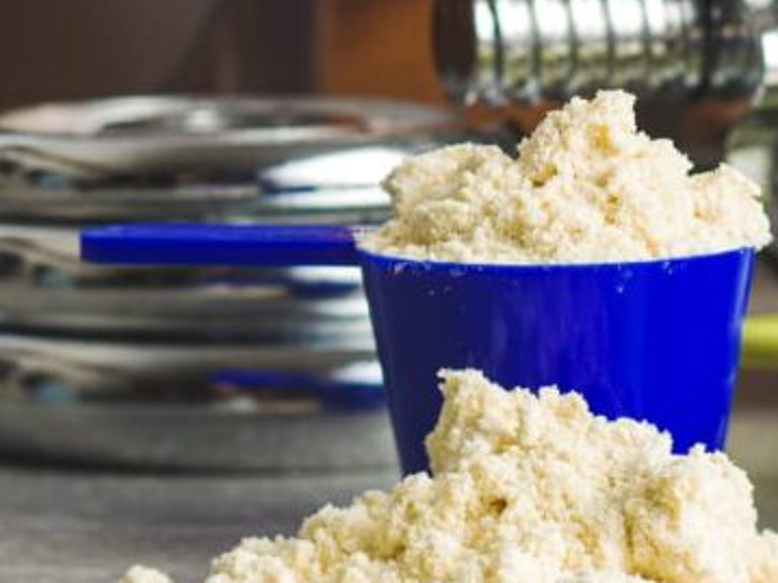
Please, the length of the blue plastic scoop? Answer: ~10.9 cm
